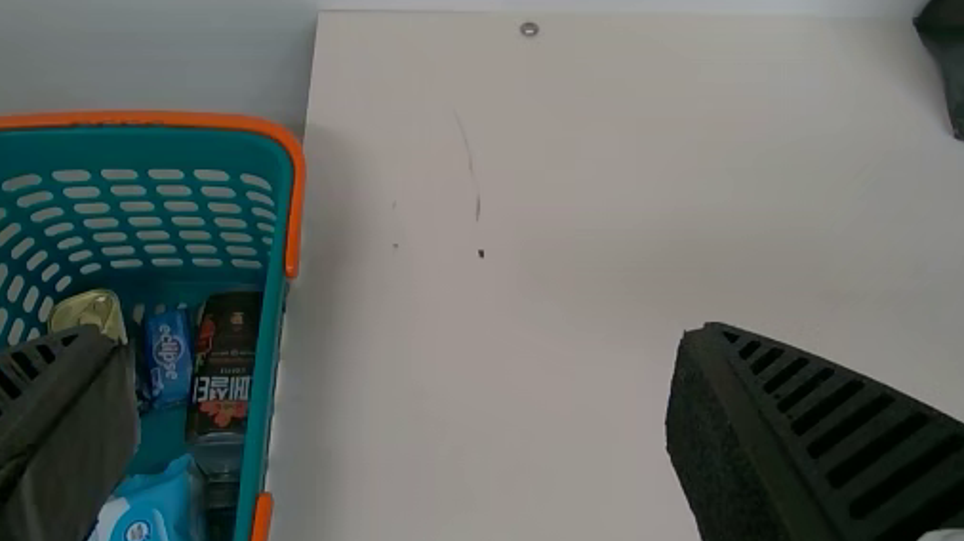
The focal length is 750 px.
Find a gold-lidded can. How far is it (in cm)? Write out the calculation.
Position in the image: (92, 309)
Edge pixels: (54, 307), (122, 318)
Size in the image = √((122 − 54)² + (318 − 307)²) = 69 px
Actual size ≈ 5.7 cm
Distance from the camera = focal length × actual size / size in the image = 750 × 5.7 / 69 = 62.0 cm
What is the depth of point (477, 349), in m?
0.474
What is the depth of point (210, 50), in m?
0.635
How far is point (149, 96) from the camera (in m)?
0.683
